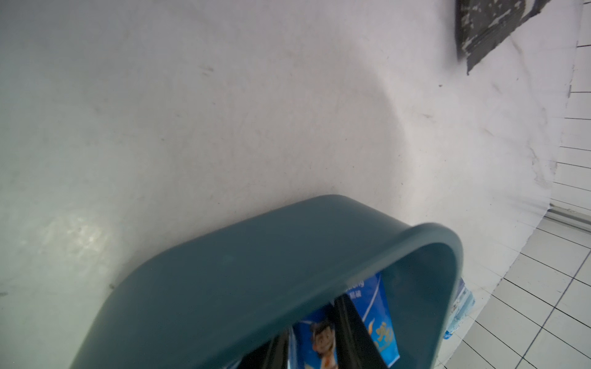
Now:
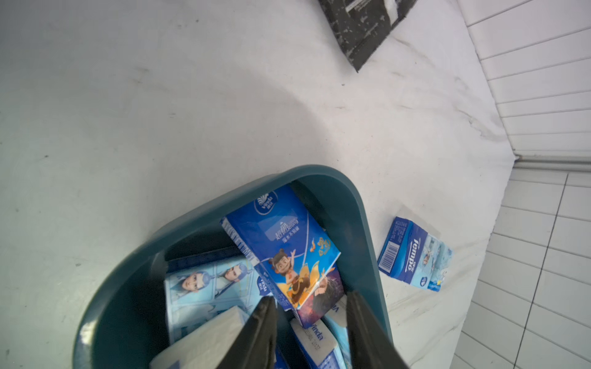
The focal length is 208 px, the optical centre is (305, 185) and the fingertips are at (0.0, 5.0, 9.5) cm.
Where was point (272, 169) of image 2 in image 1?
[327, 185]
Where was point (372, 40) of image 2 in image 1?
[497, 32]
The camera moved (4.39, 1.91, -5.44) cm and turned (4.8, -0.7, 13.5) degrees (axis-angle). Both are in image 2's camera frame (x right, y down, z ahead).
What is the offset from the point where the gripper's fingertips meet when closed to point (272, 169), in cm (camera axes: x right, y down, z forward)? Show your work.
Match in image 1: (327, 185)
Lens distortion: small
Corrected for the turn = (327, 185) rotated by (-4.8, 0.7, -13.5) degrees = (331, 197)
Parallax in x = 331 - 272 = 59 px
Pixels from centre = 331 - 305 = 26 px
Depth = (focal length * move right - pixels from centre * move ahead) / parallax = (208 * 4.39 - 26 * (-5.44)) / 59 = (913.12 - (-141.44)) / 59 = 1054.56 / 59 = 17.9 cm
Right of the camera ~ -2.8 cm
Down from the camera ~ -1.2 cm
From the fingertips = (right, down, depth) - fingertips = (-2.8, -1.2, 17.9) - (0.0, 5.0, 9.5) = (-2.8, -6.2, 8.4) cm
Would closing now pinch that exact spot? no
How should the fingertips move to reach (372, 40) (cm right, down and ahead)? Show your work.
Match in image 1: (497, 32)
Lens distortion: small
Corrected for the turn = (497, 32) rotated by (-4.8, 0.7, -13.5) degrees = (452, 18)
Parallax in x = 452 - 372 = 80 px
Pixels from centre = 452 - 305 = 147 px
Depth = (focal length * move right - pixels from centre * move ahead) / parallax = (208 * 4.39 - 147 * (-5.44)) / 80 = (913.12 - (-799.68)) / 80 = 1712.8 / 80 = 21.4 cm
Right of the camera ~ 6.8 cm
Down from the camera ~ -14.0 cm
From the fingertips = (right, down, depth) - fingertips = (6.8, -14.0, 21.4) - (0.0, 5.0, 9.5) = (6.8, -19.0, 11.9) cm
Would closing now pinch that exact spot? no
